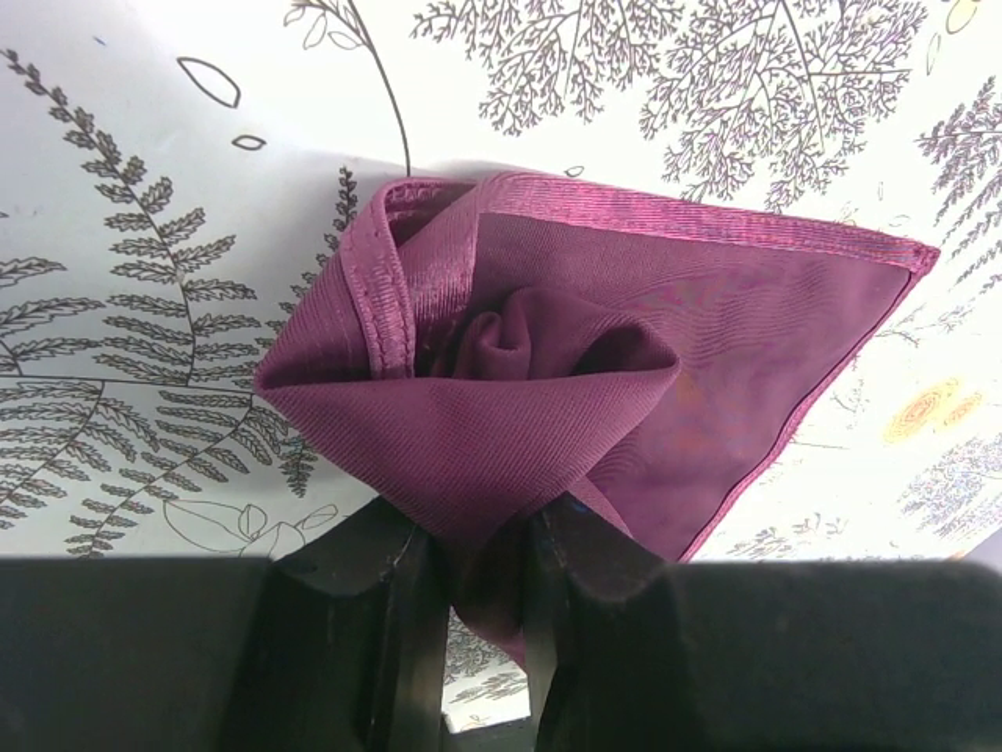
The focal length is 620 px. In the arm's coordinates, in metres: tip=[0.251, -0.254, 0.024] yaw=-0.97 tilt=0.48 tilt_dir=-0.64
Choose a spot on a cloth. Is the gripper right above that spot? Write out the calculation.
Cloth: pixel (512, 340)
Spot straight below the gripper: (470, 436)
Gap right in the image ≈ 0.003 m
Gap up in the image ≈ 0.039 m
Image right, in the arm's axes = (cos(yaw), sin(yaw)) = (cos(-0.97), sin(-0.97)) = (0.565, -0.825)
Image up, in the arm's axes = (-sin(yaw), cos(yaw)) = (0.825, 0.565)
Move = gap right × image right + gap up × image up = 0.003 × (0.565, -0.825) + 0.039 × (0.825, 0.565) = (0.034, 0.020) m
Target = tip + move = (0.251, -0.254) + (0.034, 0.020) = (0.285, -0.234) m
Length of the move = √(0.034² + 0.020²) = 0.039 m
Lined up (within 0.02 m)? 0.039 ≥ 0.02, so no
